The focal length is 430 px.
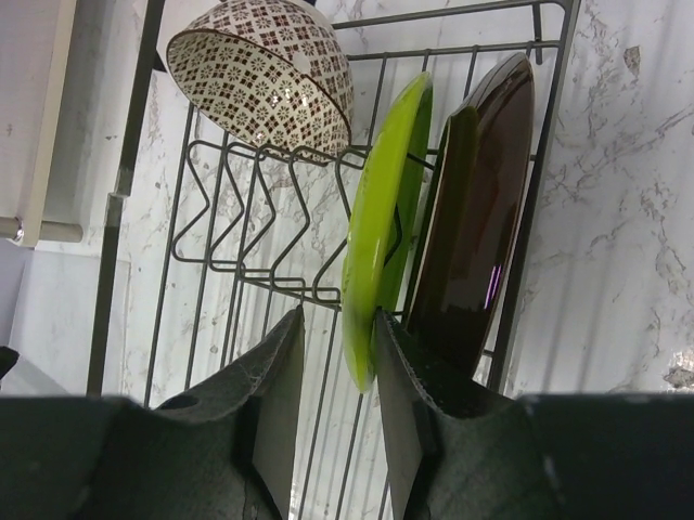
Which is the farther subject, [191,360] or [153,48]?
[191,360]

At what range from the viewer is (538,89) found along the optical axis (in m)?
0.24

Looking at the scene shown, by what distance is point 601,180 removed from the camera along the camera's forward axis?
22.4 centimetres

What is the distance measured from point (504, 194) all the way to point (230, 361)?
316 mm

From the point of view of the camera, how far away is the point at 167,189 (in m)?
0.44

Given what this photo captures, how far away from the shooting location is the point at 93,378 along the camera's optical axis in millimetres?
282

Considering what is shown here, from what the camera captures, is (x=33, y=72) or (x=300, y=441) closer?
(x=300, y=441)

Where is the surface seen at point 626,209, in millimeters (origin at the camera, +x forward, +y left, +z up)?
(217, -145, 27)

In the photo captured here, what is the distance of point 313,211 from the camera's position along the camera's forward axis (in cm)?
32.9

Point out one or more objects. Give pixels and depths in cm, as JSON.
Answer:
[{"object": "lime green plate", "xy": [382, 206], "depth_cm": 15.2}, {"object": "dark plate", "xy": [477, 206], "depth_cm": 12.1}, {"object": "speckled bowl", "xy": [260, 76], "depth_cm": 29.3}]

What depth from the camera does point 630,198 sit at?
0.22 meters

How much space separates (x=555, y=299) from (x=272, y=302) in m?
0.21

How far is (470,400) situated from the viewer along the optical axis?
0.07m

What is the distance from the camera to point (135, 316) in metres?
0.46

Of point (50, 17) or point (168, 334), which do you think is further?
point (50, 17)

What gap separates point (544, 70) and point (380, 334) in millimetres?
201

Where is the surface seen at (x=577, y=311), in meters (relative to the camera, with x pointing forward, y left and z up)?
(0.227, -0.125, -0.027)

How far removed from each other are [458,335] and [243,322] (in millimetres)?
274
